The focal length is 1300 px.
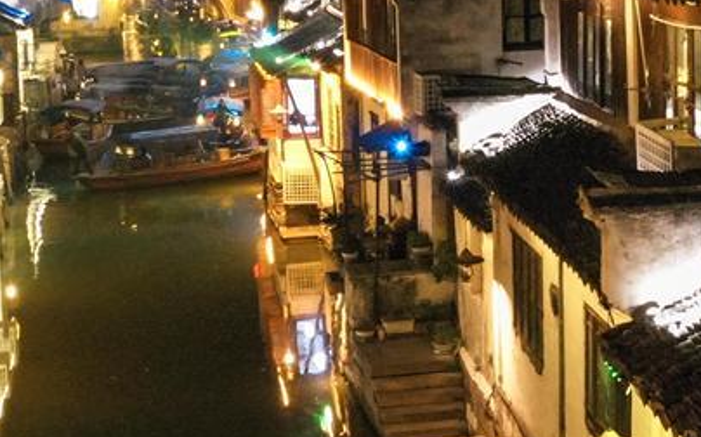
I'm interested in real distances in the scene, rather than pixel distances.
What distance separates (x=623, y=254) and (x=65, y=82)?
47.9 m

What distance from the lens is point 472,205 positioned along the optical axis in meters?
20.9

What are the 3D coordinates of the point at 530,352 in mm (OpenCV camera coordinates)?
(2315, 1736, 17609)

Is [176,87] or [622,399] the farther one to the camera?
[176,87]

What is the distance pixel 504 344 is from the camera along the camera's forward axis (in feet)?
63.4

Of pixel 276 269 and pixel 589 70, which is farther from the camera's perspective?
pixel 276 269

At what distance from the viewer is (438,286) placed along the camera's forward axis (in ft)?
78.3

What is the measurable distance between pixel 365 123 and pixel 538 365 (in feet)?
47.9

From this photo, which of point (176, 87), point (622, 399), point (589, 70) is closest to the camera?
point (622, 399)

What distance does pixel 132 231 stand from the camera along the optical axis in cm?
3625

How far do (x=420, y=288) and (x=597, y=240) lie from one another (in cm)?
966

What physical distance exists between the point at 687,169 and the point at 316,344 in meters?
14.4

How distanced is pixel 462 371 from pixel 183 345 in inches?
277

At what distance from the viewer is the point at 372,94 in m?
29.4

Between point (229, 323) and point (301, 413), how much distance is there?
5439 mm

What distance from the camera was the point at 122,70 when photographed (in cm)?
5665

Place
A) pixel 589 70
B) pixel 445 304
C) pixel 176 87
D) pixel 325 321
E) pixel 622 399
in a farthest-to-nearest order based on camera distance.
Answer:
pixel 176 87, pixel 325 321, pixel 445 304, pixel 589 70, pixel 622 399

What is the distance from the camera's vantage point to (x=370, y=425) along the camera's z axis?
72.2 ft

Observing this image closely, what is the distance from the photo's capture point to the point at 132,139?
144 ft

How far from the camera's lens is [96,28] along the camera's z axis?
247 feet

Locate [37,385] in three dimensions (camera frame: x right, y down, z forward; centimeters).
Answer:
(-587, 315, 2425)

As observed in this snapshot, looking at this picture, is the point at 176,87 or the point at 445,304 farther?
the point at 176,87

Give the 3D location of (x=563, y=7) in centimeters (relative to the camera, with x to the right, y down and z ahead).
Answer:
(334, -334, 2087)
